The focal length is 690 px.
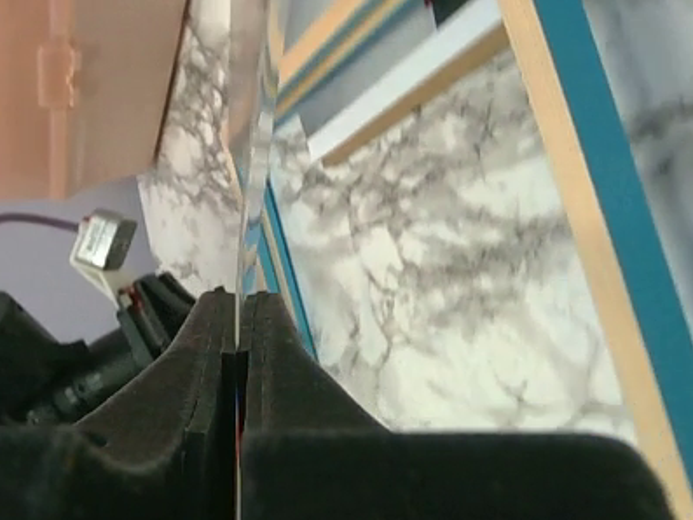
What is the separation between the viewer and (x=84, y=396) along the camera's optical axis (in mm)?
488

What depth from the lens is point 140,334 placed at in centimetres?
48.0

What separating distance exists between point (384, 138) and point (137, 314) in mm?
227

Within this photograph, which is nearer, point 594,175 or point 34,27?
point 594,175

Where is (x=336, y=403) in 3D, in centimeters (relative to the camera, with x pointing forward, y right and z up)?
(8.5, -0.1, -1.7)

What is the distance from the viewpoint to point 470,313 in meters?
0.351

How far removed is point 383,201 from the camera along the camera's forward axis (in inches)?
15.48

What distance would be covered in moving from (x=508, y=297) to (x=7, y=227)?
716 mm

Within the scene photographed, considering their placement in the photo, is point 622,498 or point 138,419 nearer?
point 622,498

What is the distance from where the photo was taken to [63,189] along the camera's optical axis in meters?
0.693

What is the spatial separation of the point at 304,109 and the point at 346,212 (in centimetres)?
7.3

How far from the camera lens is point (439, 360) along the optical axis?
0.383 m

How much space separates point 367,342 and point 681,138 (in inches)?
9.76

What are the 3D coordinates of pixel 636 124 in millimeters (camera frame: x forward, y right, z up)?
(248, 101, 48)

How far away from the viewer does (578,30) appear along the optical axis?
21.6cm

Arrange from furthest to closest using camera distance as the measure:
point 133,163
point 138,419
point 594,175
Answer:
point 133,163, point 594,175, point 138,419

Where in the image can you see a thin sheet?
(253, 53)

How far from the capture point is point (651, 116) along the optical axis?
24.2 centimetres
